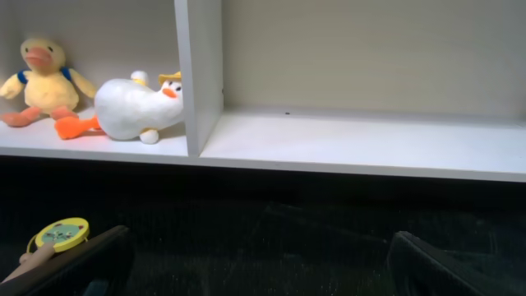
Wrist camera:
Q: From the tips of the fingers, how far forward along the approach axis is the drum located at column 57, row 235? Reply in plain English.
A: To be level with the drum located at column 57, row 235, the gripper must still advance 5.5 inches.
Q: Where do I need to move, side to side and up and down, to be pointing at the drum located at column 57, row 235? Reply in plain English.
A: The planar move that aligns the end effector with the drum located at column 57, row 235 is 9.0 inches to the left and 5.9 inches down.
